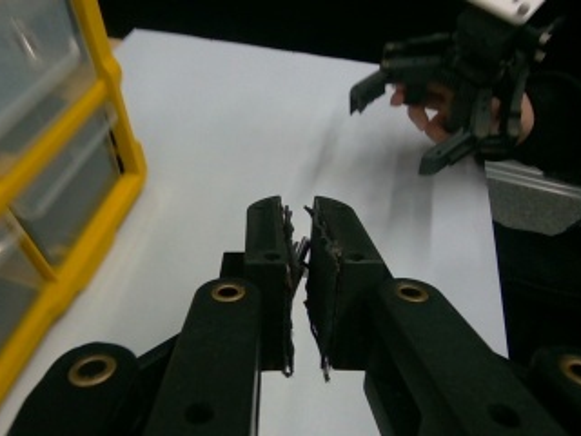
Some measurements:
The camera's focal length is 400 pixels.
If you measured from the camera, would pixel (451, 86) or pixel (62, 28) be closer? Pixel (62, 28).
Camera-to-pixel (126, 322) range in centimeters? About 28.6 centimetres.
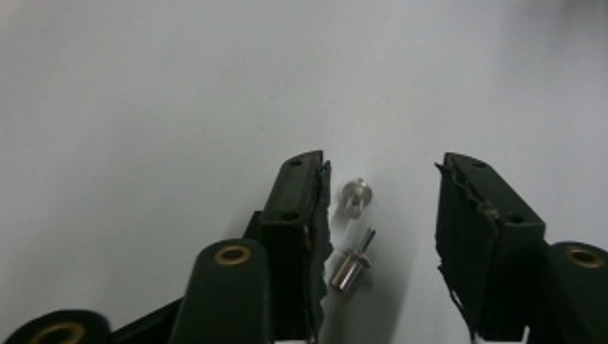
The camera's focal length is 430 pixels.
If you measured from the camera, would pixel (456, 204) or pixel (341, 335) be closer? Pixel (456, 204).
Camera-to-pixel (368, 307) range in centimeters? About 11.6 centimetres.
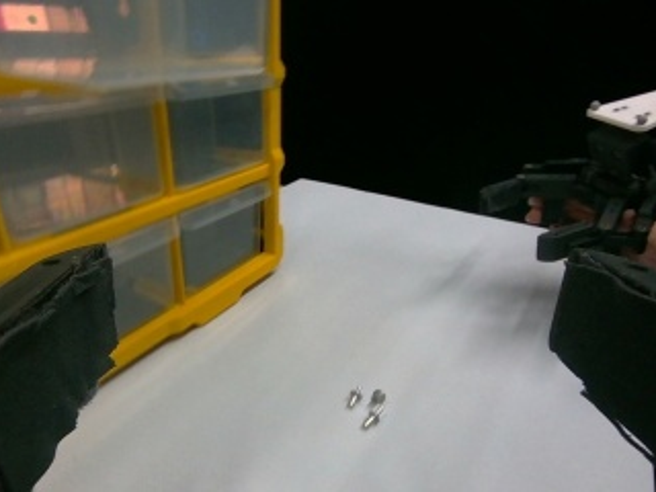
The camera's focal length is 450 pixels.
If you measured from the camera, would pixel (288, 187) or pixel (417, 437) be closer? Pixel (417, 437).
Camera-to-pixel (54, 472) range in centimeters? About 24.2 centimetres.
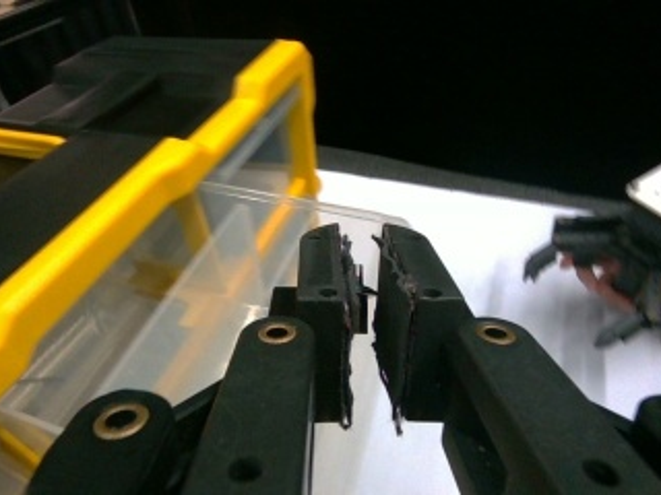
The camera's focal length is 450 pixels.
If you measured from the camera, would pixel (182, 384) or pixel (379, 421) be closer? Pixel (182, 384).
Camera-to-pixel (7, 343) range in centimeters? About 12.7 centimetres.
